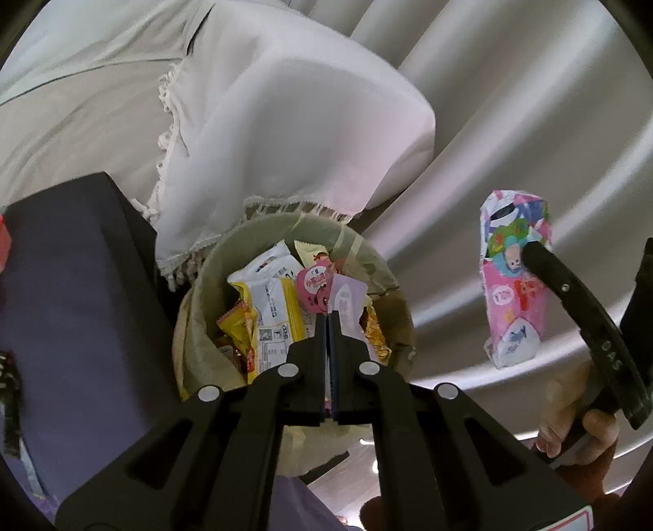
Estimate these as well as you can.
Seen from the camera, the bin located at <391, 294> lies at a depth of 26.6cm.
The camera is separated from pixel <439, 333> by 44.1cm.
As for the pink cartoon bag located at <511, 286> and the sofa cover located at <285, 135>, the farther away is the sofa cover.
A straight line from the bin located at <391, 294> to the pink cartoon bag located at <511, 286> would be 15.0cm long.
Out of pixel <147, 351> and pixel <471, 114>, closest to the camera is pixel <147, 351>.
